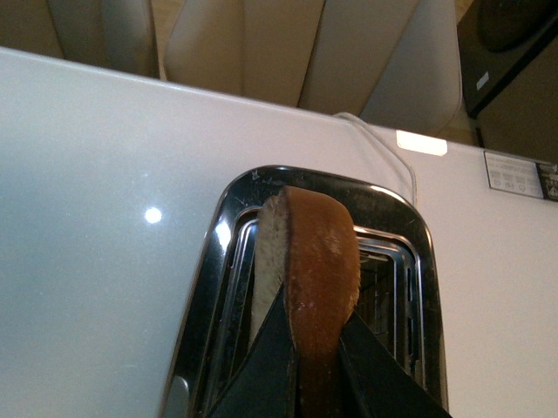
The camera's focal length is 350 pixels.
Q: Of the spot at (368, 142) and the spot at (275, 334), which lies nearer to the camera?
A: spot at (275, 334)
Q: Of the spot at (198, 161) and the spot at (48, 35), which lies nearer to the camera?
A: spot at (198, 161)
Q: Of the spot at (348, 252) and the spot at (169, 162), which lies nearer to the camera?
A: spot at (348, 252)
